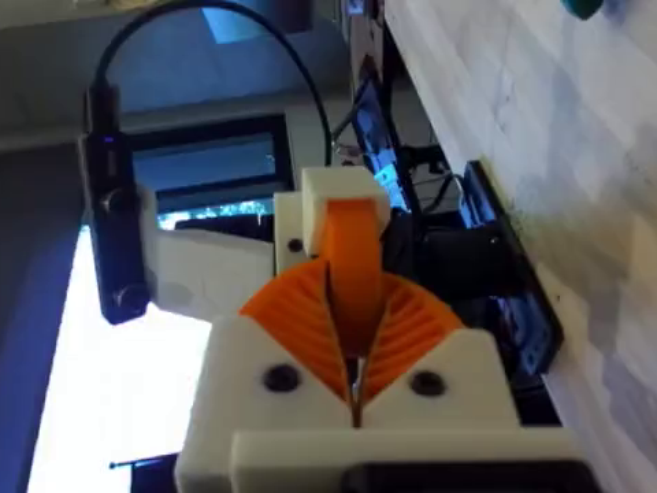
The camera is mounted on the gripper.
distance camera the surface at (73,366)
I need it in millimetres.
2512 millimetres
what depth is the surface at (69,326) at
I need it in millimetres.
2630 millimetres
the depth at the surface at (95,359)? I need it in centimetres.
253.4 centimetres
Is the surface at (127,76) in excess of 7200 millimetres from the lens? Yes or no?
no
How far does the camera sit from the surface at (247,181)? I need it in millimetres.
3361 millimetres
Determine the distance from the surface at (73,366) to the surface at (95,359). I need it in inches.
4.0 inches
